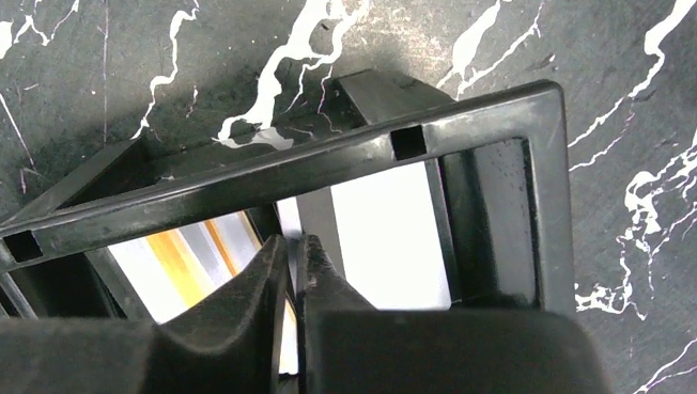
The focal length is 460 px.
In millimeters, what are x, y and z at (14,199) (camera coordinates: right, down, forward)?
(-132, 1, 172)

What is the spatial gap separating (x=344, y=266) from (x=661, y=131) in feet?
0.46

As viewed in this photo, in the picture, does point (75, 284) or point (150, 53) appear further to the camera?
point (150, 53)

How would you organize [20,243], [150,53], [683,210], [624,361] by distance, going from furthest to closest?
[624,361] > [683,210] > [150,53] > [20,243]

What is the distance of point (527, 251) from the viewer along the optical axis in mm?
120

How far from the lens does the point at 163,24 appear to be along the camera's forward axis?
0.511 feet

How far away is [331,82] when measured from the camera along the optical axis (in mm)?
171

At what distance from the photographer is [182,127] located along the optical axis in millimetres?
170

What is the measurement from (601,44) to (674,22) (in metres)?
0.03

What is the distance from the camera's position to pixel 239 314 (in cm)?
8.1

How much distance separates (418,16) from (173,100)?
9.4 cm

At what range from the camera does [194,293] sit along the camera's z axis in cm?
15.9

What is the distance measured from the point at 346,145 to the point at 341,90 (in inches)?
2.75

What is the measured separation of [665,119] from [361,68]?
0.12 m

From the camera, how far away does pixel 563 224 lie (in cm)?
11.3

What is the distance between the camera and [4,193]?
17.1 cm

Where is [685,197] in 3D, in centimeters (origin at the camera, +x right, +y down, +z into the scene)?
(14.5, 0.0, 20.8)

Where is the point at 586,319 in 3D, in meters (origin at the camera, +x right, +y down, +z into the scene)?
(0.113, 0.058, 0.229)

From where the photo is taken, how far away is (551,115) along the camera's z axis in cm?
10.1

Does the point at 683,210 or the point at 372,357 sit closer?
the point at 372,357

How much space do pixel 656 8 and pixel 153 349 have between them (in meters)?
0.21

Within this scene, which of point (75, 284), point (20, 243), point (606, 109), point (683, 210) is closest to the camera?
point (20, 243)

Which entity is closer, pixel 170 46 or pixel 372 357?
pixel 372 357
